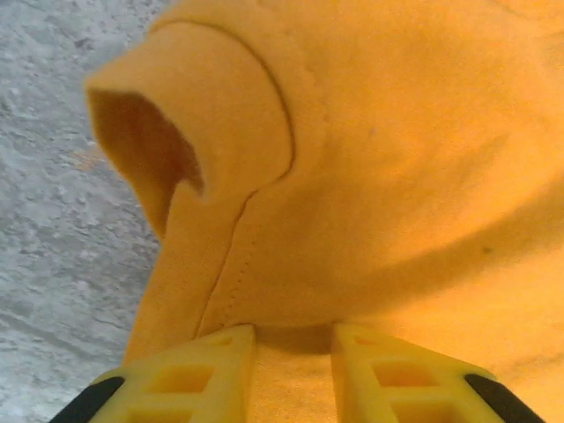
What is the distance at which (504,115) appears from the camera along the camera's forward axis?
8.9cm

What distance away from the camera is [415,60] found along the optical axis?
8.4 centimetres

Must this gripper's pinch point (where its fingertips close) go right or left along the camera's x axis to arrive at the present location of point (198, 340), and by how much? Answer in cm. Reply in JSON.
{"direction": "left", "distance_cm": 2.1}

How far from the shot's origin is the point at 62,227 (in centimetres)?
8.3

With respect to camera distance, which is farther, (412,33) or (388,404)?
(412,33)

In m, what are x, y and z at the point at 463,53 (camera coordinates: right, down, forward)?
(0.044, -0.040, 0.085)

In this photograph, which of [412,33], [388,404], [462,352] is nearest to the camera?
[388,404]

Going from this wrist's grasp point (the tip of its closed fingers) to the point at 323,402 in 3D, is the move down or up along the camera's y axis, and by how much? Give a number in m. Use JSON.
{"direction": "down", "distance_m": 0.020}

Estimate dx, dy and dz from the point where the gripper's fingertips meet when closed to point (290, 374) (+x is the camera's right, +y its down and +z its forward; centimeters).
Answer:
(0.0, 0.9, 0.2)

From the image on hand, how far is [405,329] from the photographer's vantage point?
0.097m

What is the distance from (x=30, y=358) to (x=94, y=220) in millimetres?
38

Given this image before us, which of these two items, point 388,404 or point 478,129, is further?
point 478,129

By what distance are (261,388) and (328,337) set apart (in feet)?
0.076

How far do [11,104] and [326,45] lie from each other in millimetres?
74

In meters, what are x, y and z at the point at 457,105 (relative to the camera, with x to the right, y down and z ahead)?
(0.043, -0.027, 0.087)

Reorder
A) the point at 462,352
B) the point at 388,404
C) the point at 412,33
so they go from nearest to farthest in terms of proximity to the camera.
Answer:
the point at 388,404
the point at 412,33
the point at 462,352

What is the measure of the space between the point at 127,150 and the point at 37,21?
0.117ft

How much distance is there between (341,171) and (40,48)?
75mm

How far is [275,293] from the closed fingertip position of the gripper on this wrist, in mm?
15

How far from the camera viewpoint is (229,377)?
2.50 inches

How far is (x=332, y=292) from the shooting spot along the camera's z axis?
0.090m

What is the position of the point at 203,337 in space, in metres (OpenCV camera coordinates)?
(-0.020, 0.030, 0.081)

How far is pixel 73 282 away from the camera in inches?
3.35

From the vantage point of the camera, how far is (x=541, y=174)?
0.308 ft

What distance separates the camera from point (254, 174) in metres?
0.079

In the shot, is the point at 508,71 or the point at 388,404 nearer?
the point at 388,404
